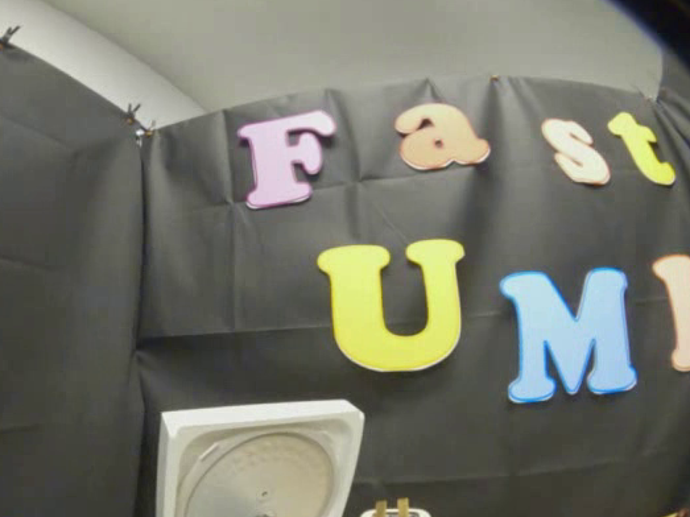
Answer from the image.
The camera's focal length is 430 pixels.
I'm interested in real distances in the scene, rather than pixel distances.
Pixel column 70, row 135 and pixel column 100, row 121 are 18.5 centimetres apart.
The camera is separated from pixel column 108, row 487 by 79.0 centimetres.
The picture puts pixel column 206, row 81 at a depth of 274.0 centimetres.
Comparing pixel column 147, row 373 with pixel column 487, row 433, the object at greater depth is pixel column 147, row 373.
